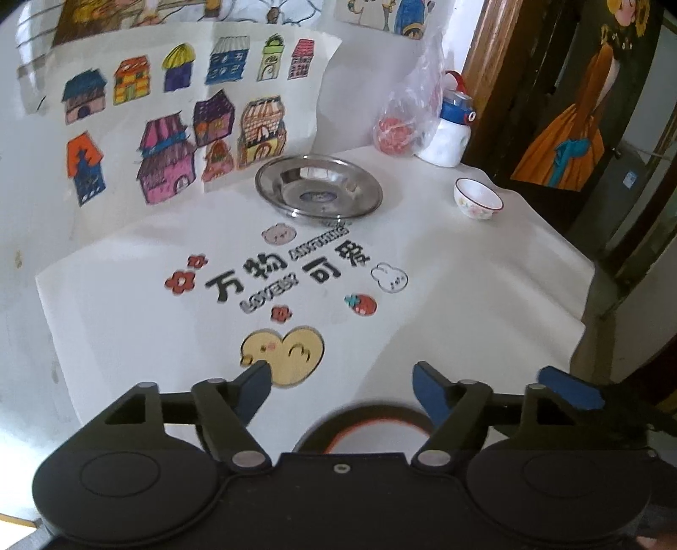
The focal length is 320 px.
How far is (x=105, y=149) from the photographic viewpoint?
0.779 ft

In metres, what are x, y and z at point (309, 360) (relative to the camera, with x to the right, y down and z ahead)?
(-0.026, 0.057, 0.260)

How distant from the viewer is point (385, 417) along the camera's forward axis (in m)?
0.18

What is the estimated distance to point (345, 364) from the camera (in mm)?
265

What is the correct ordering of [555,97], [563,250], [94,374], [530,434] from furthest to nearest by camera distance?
[555,97]
[563,250]
[94,374]
[530,434]

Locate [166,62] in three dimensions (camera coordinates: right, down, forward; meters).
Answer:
(-0.178, -0.235, 0.223)

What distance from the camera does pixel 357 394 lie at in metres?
0.25

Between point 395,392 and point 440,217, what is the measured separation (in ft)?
0.96

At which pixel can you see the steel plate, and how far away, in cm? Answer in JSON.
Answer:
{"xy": [319, 186], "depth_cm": 41.9}

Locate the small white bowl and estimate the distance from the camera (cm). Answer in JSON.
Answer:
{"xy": [477, 198], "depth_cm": 47.7}

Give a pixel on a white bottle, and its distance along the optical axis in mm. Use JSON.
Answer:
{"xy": [448, 135], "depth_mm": 515}

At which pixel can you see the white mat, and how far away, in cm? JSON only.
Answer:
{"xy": [465, 296], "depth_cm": 34.8}

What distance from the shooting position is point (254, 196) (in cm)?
39.3

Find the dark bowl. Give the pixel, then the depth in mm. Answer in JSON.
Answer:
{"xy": [368, 427], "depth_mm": 179}

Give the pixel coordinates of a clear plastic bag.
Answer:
(404, 122)

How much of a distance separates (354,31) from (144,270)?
1.435 feet

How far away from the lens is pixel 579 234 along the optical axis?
1396 millimetres

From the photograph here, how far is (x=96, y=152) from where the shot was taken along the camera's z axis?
23.0 centimetres

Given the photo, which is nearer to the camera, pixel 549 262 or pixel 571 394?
pixel 571 394

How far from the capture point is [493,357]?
0.30 m

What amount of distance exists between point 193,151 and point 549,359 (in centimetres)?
49.1

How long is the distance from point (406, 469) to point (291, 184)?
1.308 ft

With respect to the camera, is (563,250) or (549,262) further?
(563,250)
